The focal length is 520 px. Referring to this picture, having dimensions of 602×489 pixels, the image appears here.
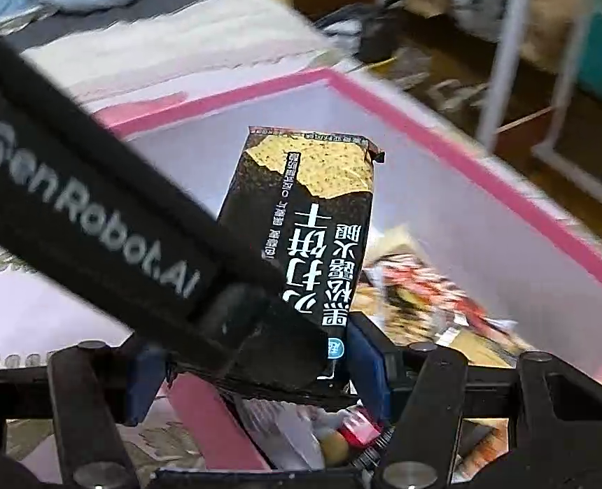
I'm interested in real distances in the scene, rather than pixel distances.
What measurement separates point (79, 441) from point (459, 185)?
0.29 metres

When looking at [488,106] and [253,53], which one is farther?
[488,106]

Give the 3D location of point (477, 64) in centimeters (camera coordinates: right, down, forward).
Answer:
(57.8, -56.4, 154.6)

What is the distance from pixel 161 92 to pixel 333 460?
19.82 inches

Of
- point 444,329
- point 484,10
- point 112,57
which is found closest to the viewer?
point 444,329

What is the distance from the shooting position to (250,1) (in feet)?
2.65

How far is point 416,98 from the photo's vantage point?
1.46 meters

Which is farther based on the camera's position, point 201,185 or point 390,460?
point 201,185

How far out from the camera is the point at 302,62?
0.67m

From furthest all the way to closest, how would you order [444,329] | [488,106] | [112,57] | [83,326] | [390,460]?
[488,106] > [112,57] > [83,326] > [444,329] > [390,460]

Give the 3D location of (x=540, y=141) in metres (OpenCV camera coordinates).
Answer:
(0.610, -0.249, 1.213)

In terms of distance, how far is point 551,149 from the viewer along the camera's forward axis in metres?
1.19

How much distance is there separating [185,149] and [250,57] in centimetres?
35.8

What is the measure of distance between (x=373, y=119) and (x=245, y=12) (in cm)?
51.5

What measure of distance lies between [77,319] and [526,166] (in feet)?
3.89

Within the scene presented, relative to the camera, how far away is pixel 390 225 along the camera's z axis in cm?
39.2

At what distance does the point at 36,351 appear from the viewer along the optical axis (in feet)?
1.03

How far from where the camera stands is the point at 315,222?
0.558ft

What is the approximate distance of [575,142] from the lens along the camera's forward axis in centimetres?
123.8

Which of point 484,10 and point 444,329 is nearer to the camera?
point 444,329

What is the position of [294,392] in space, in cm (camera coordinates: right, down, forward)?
(-0.1, 4.1, 14.0)

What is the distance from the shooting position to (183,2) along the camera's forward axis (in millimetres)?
803
